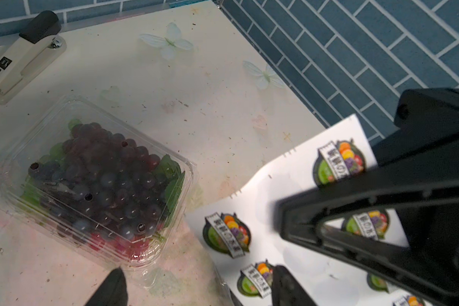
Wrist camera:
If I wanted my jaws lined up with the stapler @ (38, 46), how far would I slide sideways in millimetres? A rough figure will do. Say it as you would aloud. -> Two hundred forty-two millimetres left
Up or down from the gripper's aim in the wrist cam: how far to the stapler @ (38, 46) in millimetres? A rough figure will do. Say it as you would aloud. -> Fourteen millimetres up
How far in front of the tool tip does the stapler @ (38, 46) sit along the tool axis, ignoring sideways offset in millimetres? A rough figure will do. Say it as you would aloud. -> Three hundred thirty-two millimetres
